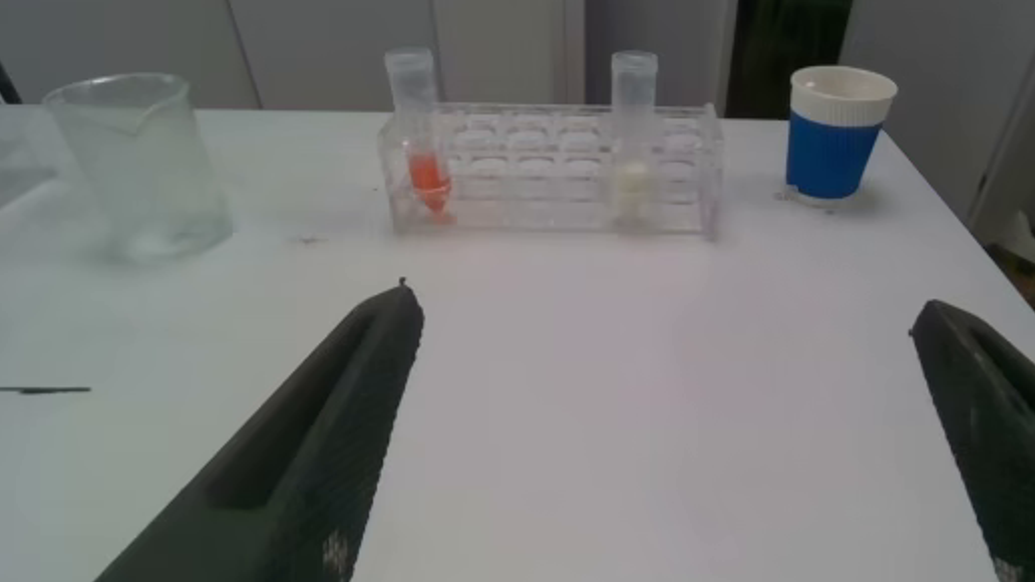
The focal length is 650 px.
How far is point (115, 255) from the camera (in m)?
0.451
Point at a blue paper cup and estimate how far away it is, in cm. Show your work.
Location: (843, 95)
Opposite edges: (837, 198), (844, 66)
Span in pixels = sqrt((844 - 837)^2 + (198 - 66)^2) = 132 px
Physical span ≈ 10.4 cm
Distance from the camera = focal length * physical span / span in pixels = 650 * 10.4 / 132 = 51.2 cm
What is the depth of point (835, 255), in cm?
46.3
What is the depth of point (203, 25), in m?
1.259
